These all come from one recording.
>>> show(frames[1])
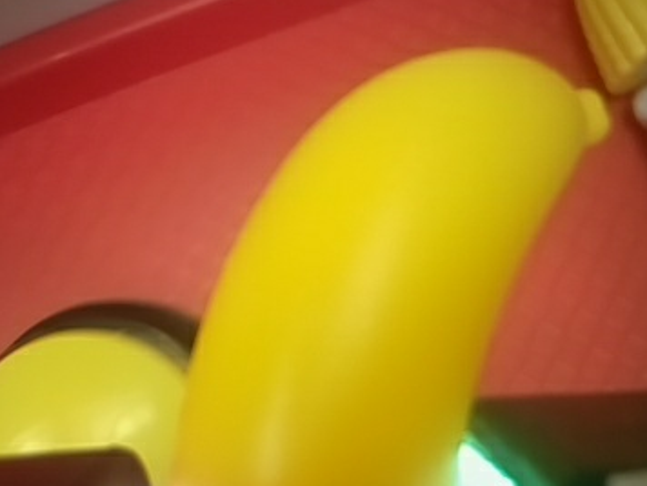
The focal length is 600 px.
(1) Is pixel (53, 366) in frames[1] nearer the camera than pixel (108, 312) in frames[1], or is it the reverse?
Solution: Pixel (53, 366) in frames[1].
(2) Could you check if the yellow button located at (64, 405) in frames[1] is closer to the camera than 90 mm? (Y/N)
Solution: N.
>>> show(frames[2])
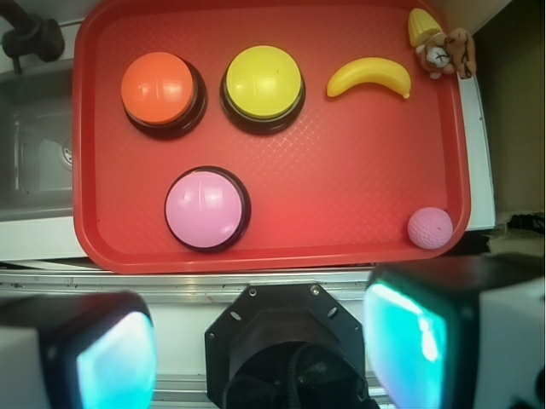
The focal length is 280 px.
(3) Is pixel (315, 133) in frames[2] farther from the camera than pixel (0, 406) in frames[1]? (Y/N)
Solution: Y.
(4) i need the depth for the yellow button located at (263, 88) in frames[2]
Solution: ~262 mm.
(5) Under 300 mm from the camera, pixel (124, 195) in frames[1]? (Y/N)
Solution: Y.
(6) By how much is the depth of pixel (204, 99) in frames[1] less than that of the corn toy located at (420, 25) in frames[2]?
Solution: 96 mm.
